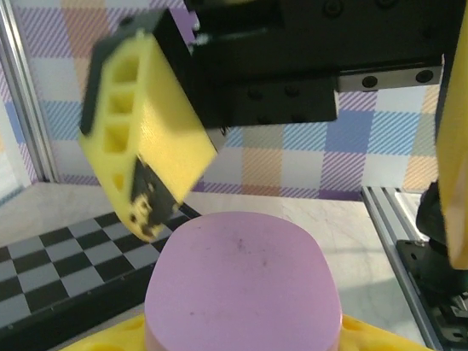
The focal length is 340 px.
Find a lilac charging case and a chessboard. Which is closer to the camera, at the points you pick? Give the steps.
Lilac charging case: at (243, 307), depth: about 5.8 cm
Chessboard: at (49, 286), depth: about 39.1 cm
Comparison: 5.8 < 39.1
Answer: lilac charging case
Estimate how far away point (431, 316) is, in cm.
39.9
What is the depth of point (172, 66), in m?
0.114
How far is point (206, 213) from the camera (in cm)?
62.9
